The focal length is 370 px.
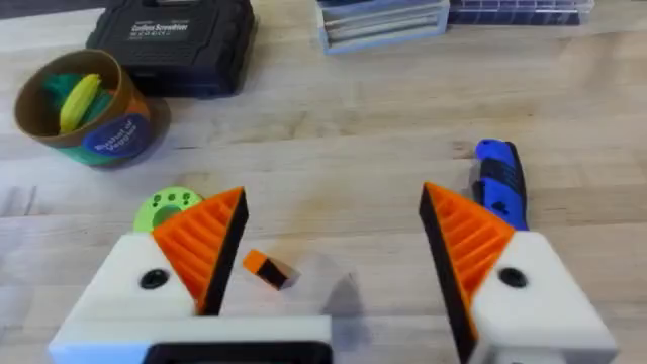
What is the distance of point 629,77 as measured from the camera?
47.4 centimetres

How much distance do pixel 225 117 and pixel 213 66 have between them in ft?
0.24

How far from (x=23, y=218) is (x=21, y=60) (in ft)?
1.05

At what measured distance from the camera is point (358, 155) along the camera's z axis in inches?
18.70

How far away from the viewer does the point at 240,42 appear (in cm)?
54.9

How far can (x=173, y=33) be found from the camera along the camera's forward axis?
1.744 ft

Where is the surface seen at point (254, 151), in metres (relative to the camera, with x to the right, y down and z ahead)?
(-0.099, -0.034, 0.497)

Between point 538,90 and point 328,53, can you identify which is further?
point 328,53

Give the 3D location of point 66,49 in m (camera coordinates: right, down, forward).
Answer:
(-0.453, -0.222, 0.639)

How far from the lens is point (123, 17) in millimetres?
558

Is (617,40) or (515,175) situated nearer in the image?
(515,175)

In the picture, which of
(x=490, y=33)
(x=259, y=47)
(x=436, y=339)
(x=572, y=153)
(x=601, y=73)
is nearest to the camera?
(x=436, y=339)

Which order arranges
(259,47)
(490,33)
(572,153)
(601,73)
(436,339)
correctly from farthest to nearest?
(259,47) > (490,33) > (601,73) > (572,153) > (436,339)

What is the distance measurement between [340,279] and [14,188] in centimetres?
47.9

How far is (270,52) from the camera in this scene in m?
0.57

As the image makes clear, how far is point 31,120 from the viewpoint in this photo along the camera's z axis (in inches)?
18.13

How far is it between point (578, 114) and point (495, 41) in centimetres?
15.2

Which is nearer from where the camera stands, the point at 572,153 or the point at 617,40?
the point at 572,153

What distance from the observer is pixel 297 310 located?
1.314 feet

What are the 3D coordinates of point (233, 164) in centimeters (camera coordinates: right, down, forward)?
(-12.6, -1.7, 49.3)

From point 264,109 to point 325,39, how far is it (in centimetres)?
13.4

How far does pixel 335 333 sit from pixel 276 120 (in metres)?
0.28

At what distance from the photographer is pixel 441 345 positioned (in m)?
0.37
